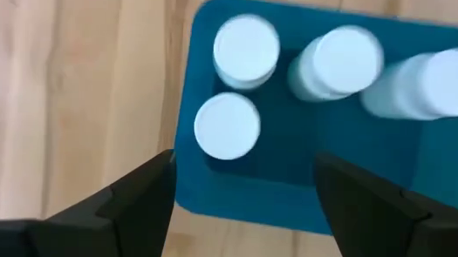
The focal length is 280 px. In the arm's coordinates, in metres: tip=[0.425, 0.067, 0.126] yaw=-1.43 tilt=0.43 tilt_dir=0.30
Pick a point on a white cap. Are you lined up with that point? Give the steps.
White cap: at (227, 118)
Where the gripper would land: (245, 155)
Gap right in the image ≈ -0.009 m
Gap up in the image ≈ 0.020 m
Image right, in the arm's axes = (cos(yaw), sin(yaw)) = (cos(-1.43), sin(-1.43)) = (0.140, -0.990)
Image up, in the arm's axes = (-sin(yaw), cos(yaw)) = (0.990, 0.140)
Move = gap right × image right + gap up × image up = -0.009 × (0.140, -0.990) + 0.020 × (0.990, 0.140) = (0.019, 0.012) m
Goal = tip + move = (0.425, 0.067) + (0.019, 0.012) = (0.444, 0.079) m
Distance to move = √(0.019² + 0.012²) = 0.022 m
Lined up (within 0.02 m)? 0.022 ≥ 0.02, so no
